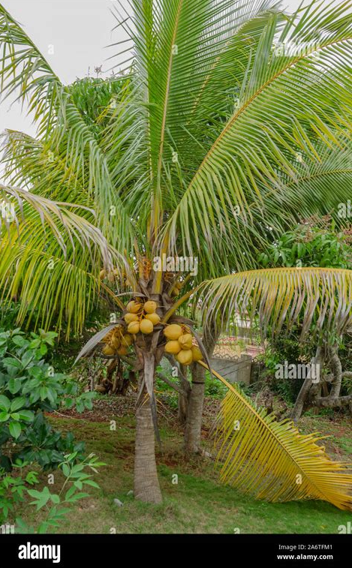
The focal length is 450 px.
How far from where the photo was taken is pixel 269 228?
14.5 feet

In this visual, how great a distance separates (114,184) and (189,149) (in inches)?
27.5

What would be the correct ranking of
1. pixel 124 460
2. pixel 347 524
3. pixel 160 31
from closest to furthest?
pixel 160 31 → pixel 347 524 → pixel 124 460

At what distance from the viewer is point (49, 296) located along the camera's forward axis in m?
3.93

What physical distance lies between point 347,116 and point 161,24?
4.65 ft

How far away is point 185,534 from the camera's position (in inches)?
134

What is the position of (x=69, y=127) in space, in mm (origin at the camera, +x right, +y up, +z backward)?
(-879, 1288, -3722)

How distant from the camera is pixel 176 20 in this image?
9.87 ft

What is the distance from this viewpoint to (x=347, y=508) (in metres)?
3.90

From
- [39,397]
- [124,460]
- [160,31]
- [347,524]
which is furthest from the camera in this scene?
[124,460]

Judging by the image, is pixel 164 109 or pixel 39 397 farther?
pixel 164 109

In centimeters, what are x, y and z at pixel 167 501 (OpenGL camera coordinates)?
(-7, -189, -393)

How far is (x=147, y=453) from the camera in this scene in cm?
391

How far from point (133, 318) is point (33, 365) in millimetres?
1038

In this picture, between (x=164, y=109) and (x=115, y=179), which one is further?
(x=115, y=179)

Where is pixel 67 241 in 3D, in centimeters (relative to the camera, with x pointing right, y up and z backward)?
(-91, 36, -382)

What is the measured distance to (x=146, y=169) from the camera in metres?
3.79

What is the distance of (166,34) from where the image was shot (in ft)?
10.0

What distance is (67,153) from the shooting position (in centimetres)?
339

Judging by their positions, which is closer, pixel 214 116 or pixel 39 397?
pixel 39 397

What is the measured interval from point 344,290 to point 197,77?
1.87 metres

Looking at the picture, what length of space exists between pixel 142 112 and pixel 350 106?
151 centimetres

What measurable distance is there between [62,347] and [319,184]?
3204 millimetres
